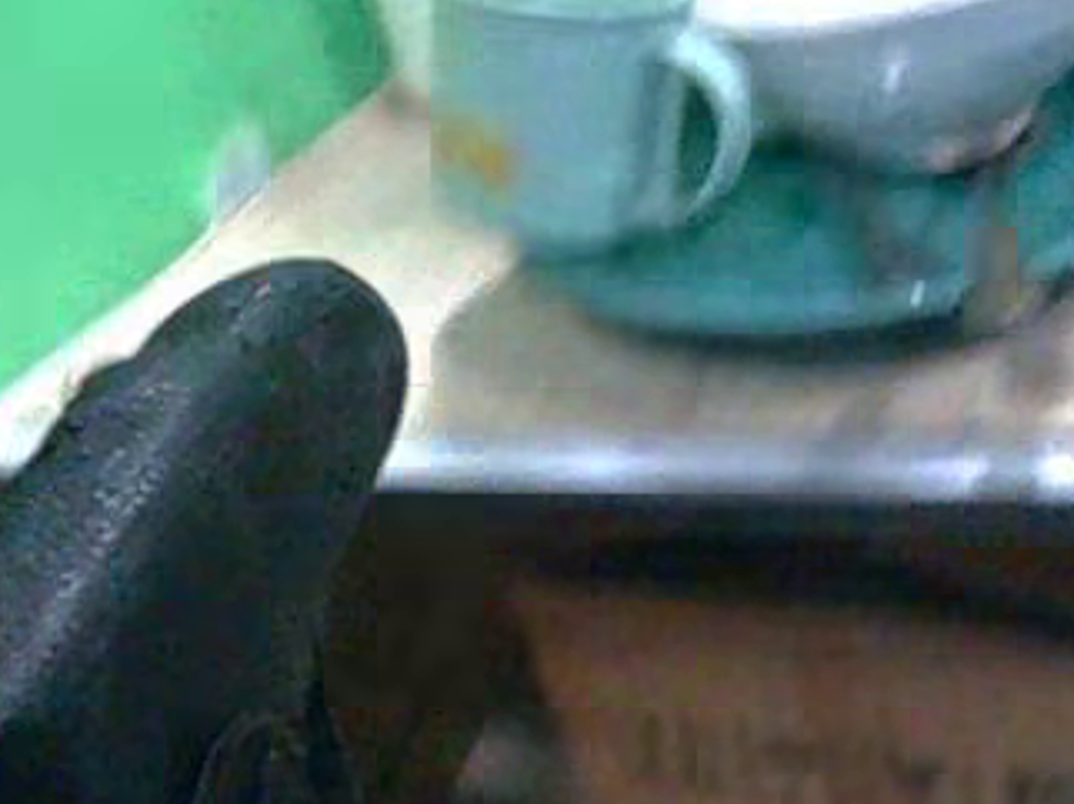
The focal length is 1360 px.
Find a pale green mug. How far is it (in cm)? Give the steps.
Pixel: (568, 51)
Opposite edges: (435, 96), (745, 77)
Size in pixels = √((745 − 435)² + (96 − 77)²) = 311 px
Physical size ≈ 8.4 cm
Depth = focal length × physical size / size in pixels = 1360 × 8.4 / 311 = 36.7 cm
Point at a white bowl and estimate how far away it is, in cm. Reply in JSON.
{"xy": [908, 28], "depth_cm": 35.7}
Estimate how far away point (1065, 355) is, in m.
0.336
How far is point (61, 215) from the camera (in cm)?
46.2
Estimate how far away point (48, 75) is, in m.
0.458
